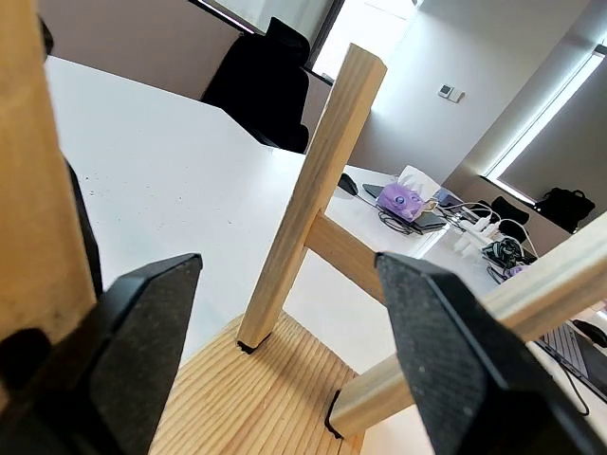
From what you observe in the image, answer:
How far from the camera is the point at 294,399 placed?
0.589 ft

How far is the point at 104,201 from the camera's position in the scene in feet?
0.88

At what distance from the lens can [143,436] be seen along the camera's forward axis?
0.07m

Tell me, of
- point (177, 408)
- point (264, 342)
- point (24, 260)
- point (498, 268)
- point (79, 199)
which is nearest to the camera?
point (24, 260)

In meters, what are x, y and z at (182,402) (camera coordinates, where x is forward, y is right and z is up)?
(0.152, -0.061, -0.084)

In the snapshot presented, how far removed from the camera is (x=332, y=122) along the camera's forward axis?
0.14 meters

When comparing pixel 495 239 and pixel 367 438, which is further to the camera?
pixel 495 239

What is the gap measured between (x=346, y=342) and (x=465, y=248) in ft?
1.85

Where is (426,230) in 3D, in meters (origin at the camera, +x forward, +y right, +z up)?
(0.678, 0.302, 0.030)

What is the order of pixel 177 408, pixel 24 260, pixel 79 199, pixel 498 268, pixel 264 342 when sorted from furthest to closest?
1. pixel 498 268
2. pixel 264 342
3. pixel 177 408
4. pixel 79 199
5. pixel 24 260

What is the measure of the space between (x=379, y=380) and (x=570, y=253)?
108 mm

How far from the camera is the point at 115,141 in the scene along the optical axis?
351mm

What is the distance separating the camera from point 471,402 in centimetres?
5.6

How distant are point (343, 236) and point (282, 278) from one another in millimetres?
44

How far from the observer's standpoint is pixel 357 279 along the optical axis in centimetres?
15.7

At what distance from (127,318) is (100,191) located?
27.1 cm

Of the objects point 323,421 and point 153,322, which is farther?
point 323,421

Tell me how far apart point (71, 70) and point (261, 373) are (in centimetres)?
54.1

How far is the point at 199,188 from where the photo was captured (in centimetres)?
35.6

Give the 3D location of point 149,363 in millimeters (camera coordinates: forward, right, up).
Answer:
(71, -36, -29)

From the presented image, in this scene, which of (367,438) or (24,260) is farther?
(367,438)

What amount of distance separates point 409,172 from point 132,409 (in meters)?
0.70

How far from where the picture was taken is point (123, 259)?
230mm
